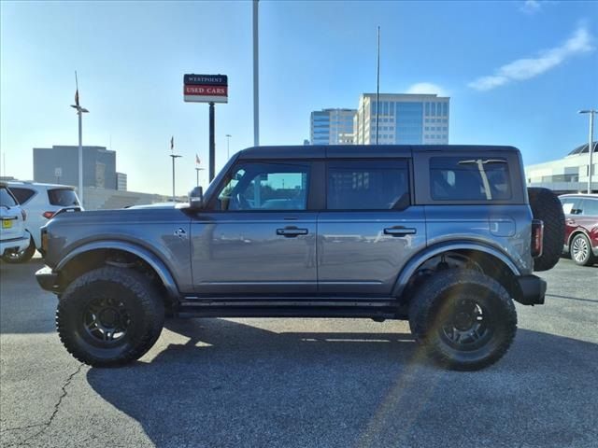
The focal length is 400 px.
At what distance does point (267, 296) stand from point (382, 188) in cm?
147

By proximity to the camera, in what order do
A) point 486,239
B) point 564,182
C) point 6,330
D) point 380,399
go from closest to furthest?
point 380,399 < point 486,239 < point 6,330 < point 564,182

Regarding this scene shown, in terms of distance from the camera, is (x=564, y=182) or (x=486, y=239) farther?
(x=564, y=182)

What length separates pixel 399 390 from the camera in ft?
10.4

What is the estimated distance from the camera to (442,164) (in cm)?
377

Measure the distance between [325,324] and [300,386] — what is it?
171 centimetres

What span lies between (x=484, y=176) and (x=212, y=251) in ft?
8.52

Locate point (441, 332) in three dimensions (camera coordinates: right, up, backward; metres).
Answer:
(1.26, -0.97, -3.59)

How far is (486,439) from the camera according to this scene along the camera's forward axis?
8.34ft

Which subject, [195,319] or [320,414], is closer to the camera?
[320,414]

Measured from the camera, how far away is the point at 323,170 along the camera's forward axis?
3771 mm

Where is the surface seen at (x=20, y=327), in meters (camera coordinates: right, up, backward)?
(-3.29, -1.22, -4.78)

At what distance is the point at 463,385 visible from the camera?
329 centimetres

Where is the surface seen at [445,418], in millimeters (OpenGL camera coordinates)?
(1003, -1336, -2777)

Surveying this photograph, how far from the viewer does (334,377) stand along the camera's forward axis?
3424mm

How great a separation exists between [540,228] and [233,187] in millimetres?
2804

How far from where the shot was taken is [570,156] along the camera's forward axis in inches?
2233

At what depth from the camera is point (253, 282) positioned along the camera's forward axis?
12.1 ft

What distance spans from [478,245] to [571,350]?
1.58 meters

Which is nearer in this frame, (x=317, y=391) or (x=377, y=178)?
(x=317, y=391)

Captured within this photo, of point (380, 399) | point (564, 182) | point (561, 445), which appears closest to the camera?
point (561, 445)

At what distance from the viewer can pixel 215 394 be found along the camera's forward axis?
3145mm

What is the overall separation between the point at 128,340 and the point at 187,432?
133cm
